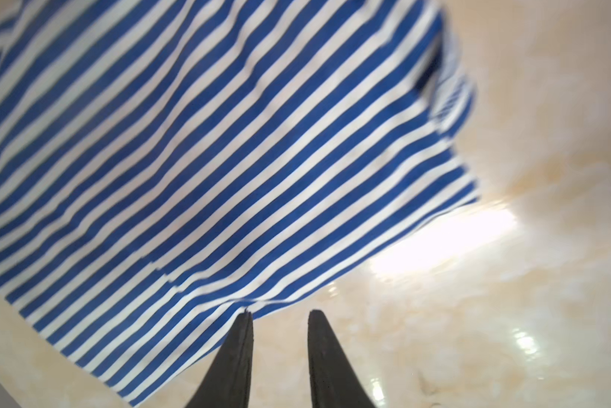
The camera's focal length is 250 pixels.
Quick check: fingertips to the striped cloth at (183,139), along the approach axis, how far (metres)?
about 0.067 m
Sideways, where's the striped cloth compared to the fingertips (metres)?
0.047 m left
